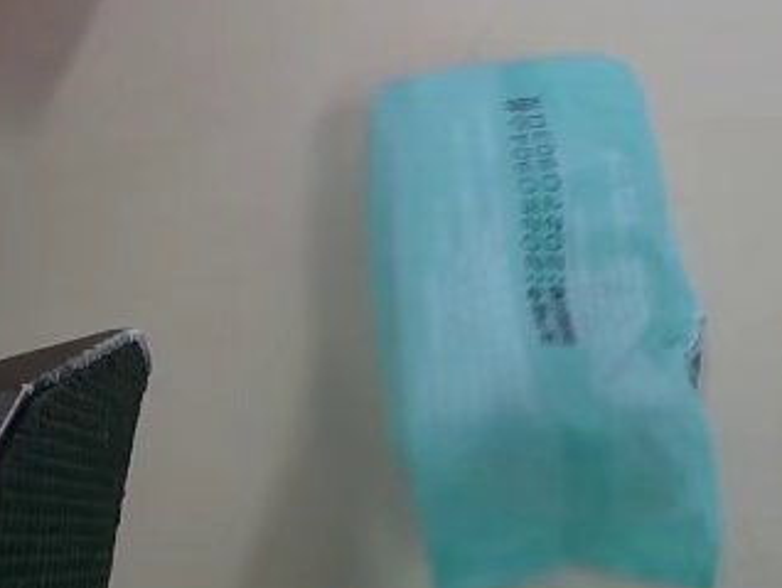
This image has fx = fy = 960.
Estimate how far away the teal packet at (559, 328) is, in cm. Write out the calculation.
Actual size ~ 4.9 cm
Edge pixels: (380, 345), (701, 316)
Apparent size = sqrt((701 - 380)**2 + (345 - 316)**2) = 322 px
Depth = focal length * actual size / apparent size = 960 * 4.9 / 322 = 14.6 cm
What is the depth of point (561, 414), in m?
0.131
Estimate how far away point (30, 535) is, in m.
0.071
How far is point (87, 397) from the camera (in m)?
0.085
